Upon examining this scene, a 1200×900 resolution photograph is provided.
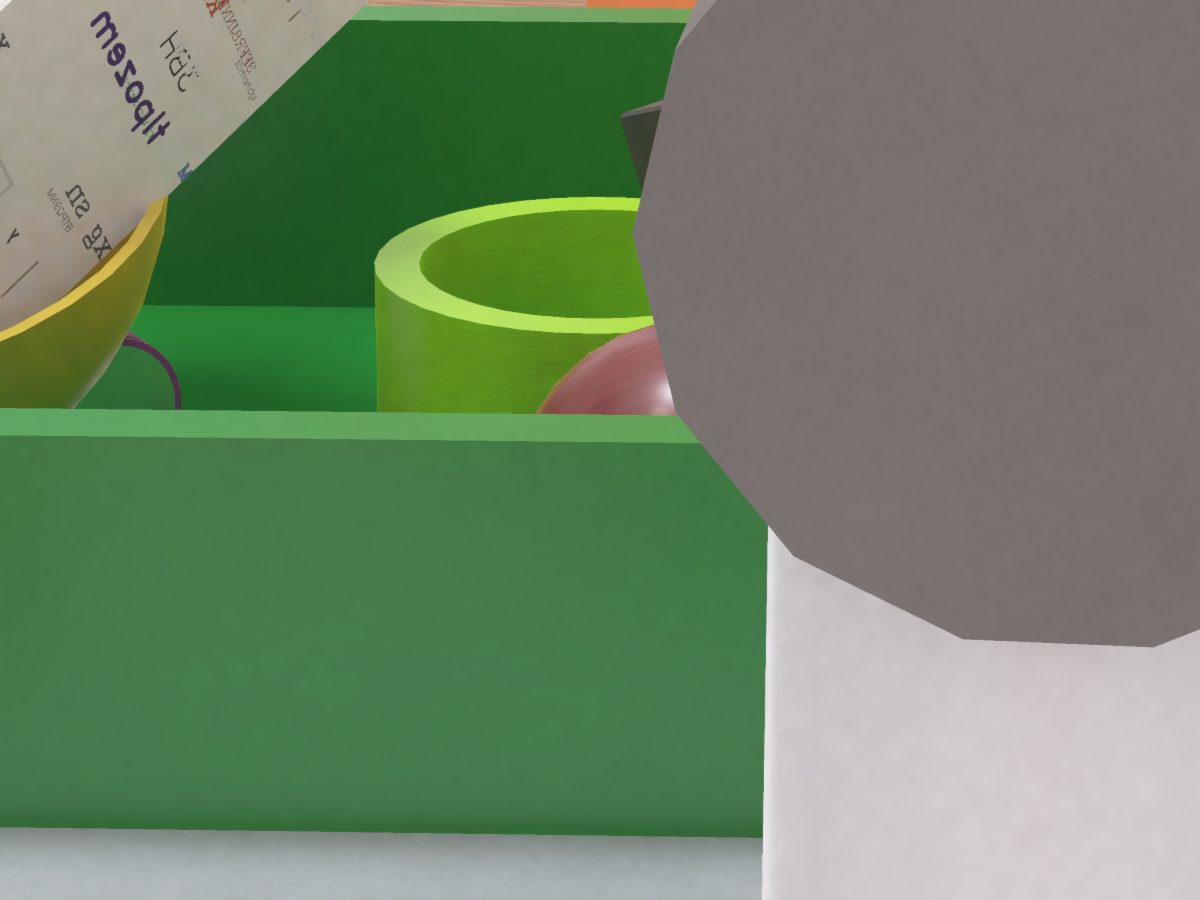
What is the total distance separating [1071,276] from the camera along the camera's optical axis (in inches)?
17.03

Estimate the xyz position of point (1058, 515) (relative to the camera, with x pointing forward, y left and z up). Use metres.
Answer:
(0.442, -0.049, -0.007)

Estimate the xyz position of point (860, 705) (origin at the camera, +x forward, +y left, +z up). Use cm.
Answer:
(47.7, -3.0, -3.0)

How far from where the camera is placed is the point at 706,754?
0.730 metres

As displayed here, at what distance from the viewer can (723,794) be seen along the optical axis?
73.3 centimetres

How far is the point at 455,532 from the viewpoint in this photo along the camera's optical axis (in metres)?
0.717

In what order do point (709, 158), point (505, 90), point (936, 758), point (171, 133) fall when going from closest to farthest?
1. point (709, 158)
2. point (936, 758)
3. point (171, 133)
4. point (505, 90)

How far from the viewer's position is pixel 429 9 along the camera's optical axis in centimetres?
98.9

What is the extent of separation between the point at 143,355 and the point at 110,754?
17.0cm

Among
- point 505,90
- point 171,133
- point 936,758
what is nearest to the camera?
point 936,758

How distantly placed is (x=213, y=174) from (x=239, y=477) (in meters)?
0.291

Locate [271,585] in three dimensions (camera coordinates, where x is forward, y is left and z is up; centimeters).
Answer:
(72.1, 5.7, -2.4)

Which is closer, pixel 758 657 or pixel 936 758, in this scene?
pixel 936 758

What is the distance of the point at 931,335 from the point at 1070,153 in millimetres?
25

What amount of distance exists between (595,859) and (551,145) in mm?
300

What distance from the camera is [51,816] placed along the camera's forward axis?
738mm

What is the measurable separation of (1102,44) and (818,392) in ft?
0.159

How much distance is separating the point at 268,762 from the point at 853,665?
0.273 metres

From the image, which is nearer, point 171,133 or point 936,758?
point 936,758

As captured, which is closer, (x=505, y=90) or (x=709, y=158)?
(x=709, y=158)

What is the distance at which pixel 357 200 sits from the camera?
995 millimetres

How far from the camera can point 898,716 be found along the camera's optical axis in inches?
18.67

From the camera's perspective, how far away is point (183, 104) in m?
0.831
